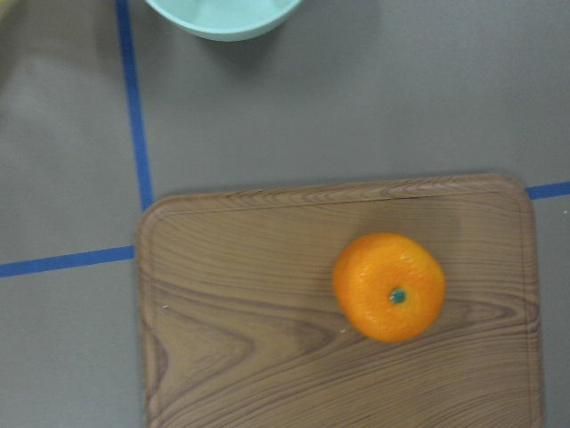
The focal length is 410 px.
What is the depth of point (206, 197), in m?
0.32
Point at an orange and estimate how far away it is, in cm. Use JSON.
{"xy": [388, 281], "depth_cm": 26.3}
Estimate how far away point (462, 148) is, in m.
0.33
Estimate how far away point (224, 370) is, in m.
0.31
